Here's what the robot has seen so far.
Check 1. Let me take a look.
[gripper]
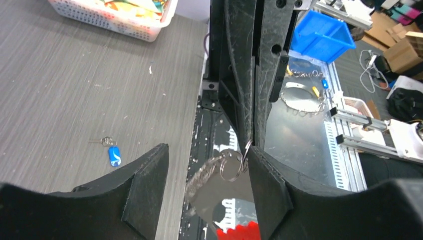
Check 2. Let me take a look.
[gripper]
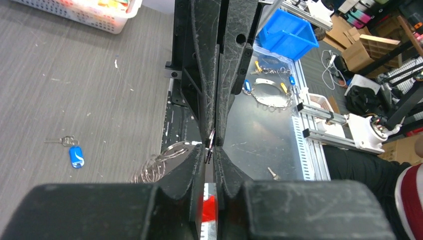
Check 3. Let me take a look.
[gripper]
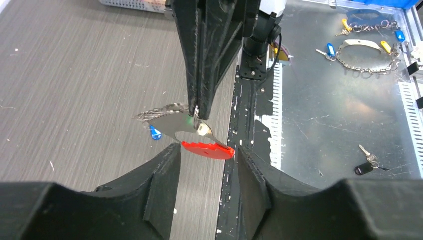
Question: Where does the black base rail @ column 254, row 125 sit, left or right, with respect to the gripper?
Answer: right

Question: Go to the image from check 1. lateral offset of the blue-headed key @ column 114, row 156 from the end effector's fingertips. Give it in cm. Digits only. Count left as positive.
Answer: 21.7

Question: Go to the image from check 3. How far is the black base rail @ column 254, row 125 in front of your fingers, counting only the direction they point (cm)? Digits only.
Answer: 25.0

